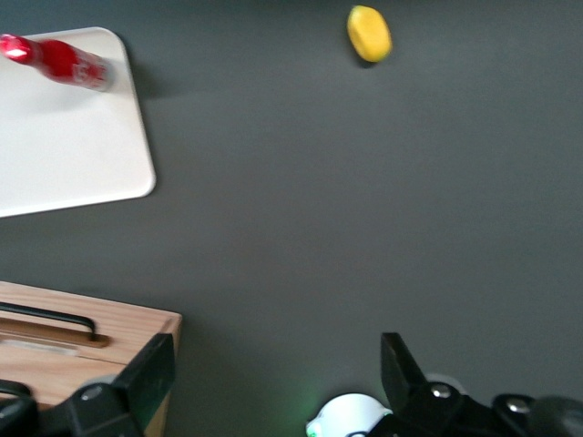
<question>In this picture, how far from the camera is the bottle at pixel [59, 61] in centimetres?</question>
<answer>44.4</answer>
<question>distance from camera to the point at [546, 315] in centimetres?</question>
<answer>68.4</answer>
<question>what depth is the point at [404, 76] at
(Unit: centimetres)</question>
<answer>56.7</answer>
